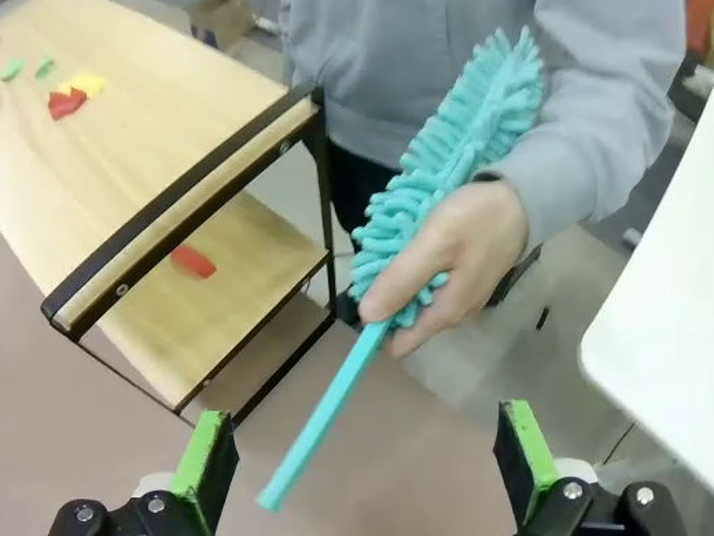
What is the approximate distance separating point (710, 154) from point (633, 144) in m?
0.44

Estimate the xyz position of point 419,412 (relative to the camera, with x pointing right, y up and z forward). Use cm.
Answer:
(7.0, -15.8, 53.0)

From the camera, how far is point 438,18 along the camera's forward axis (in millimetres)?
431

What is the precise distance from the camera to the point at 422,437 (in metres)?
0.52

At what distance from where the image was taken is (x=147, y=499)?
9.2 centimetres

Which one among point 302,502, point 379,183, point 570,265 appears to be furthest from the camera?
point 570,265

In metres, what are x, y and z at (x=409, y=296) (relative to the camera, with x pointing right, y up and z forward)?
(0.029, -0.015, 0.276)

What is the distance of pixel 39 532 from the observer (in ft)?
1.57

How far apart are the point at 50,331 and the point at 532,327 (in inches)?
53.07

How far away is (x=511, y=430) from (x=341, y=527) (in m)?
0.42

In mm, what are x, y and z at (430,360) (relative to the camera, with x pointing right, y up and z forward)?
(227, -283, 1508)

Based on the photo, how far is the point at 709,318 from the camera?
541 millimetres

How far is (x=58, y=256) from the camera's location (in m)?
0.29

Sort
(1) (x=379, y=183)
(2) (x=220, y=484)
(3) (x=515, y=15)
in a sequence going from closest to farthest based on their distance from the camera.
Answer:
(2) (x=220, y=484)
(3) (x=515, y=15)
(1) (x=379, y=183)

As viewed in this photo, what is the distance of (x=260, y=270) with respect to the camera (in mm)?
446

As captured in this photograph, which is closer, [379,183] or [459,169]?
[459,169]

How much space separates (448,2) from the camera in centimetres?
41.4

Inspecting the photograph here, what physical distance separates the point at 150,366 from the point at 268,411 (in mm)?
173

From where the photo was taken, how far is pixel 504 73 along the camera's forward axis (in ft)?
1.11

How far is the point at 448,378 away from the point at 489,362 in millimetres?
140

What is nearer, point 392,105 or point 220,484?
point 220,484

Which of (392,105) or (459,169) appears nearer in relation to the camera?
(459,169)

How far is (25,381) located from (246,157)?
0.54m
